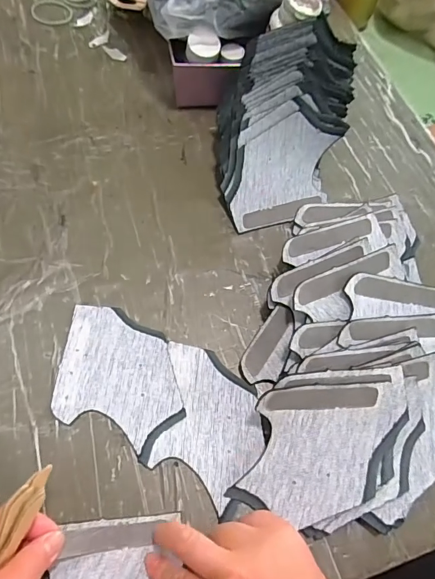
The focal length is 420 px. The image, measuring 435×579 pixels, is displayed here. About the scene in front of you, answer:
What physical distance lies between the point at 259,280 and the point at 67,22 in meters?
0.458

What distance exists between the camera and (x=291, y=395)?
12.64 inches

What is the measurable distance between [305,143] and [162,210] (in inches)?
6.46

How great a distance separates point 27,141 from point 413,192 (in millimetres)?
440

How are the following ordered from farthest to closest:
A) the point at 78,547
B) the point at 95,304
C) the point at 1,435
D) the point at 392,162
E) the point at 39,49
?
the point at 39,49 → the point at 392,162 → the point at 95,304 → the point at 1,435 → the point at 78,547

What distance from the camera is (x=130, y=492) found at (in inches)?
12.71

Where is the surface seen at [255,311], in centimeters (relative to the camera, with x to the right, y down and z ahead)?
(3.7, 2.1, 40.0)

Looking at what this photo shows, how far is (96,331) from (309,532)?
240mm

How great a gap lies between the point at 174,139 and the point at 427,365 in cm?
35.8

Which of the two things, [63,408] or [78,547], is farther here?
[63,408]

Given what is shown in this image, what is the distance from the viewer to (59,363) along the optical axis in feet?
1.202

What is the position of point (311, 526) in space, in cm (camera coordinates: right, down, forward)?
(7.0, 17.7, 31.0)

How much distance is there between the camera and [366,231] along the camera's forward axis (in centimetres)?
40.5

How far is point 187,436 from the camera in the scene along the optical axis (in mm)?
343

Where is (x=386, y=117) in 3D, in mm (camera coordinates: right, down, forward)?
(208, -211, 509)

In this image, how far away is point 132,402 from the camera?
35.3 cm

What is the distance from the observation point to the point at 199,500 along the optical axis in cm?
32.3

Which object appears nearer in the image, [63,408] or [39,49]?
[63,408]

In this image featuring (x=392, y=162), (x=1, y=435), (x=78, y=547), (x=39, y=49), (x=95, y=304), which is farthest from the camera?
(x=39, y=49)

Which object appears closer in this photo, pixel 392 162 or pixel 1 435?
pixel 1 435

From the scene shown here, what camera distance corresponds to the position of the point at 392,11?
0.635 m

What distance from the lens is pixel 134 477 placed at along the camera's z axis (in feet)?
1.075

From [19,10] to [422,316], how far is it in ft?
2.097
